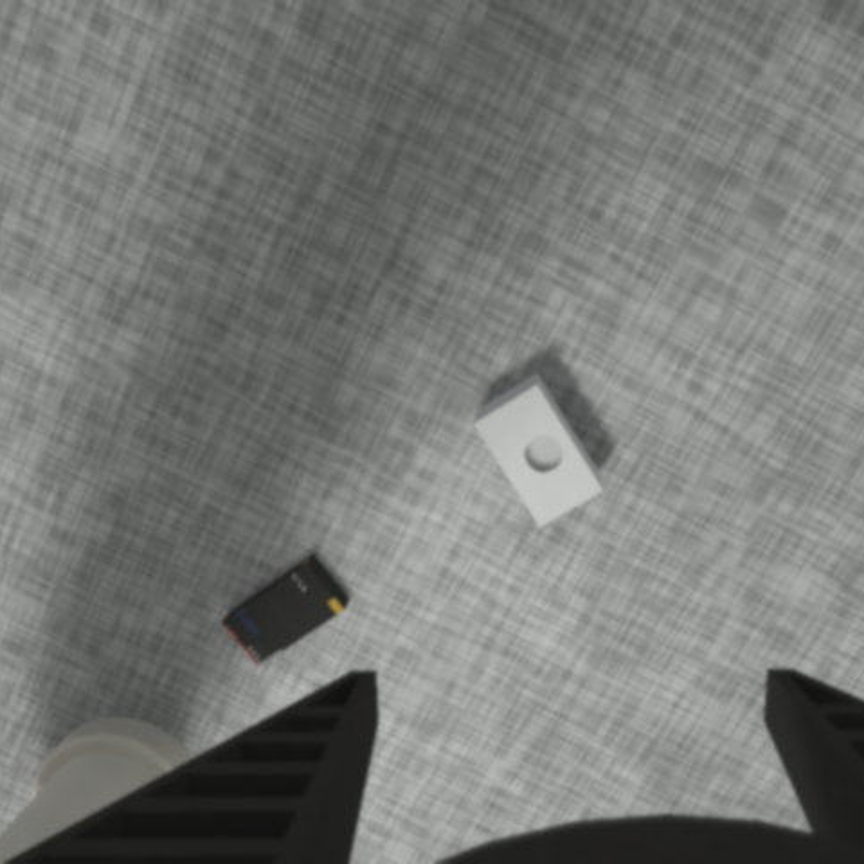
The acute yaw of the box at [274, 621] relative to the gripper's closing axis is 35°.
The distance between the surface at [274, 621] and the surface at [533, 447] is 173 mm.
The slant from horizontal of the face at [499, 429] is 0°.
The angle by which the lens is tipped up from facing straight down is 14°.
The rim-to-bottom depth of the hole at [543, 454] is 7 mm.
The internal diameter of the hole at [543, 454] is 18 mm.
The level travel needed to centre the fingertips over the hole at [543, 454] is 27 mm.
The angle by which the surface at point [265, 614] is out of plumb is 90°.
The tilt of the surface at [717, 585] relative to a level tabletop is 0°.
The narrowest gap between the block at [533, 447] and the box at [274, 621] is 118 mm.
